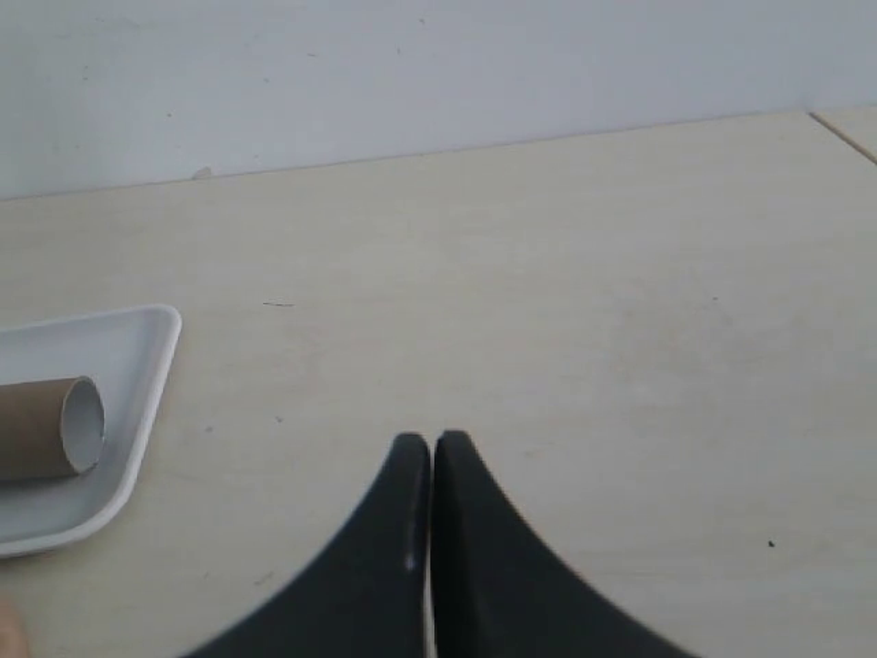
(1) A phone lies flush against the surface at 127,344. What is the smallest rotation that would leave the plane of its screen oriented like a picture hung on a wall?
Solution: 85 degrees.
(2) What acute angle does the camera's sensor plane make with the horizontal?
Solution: 53 degrees.
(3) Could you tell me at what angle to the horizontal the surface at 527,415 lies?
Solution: 0 degrees.
